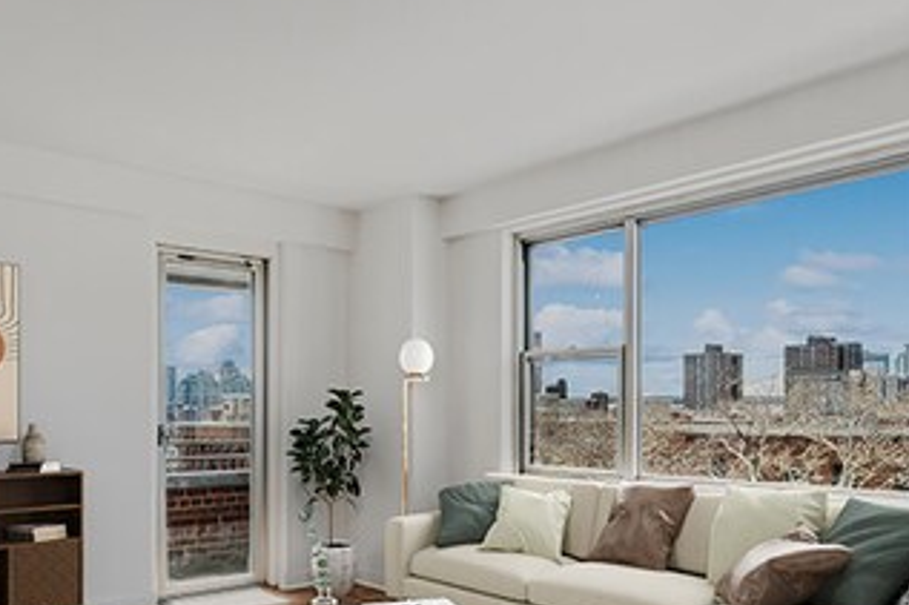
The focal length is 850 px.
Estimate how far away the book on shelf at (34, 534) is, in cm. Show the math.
Opposite edges: (7, 534), (68, 531)
Real span ≈ 32.9 cm
Apparent span = √((68 − 7)² + (534 − 531)²) = 61 px
Depth = focal length × real span ÷ apparent span = 850 × 32.9 ÷ 61 = 458.4 cm
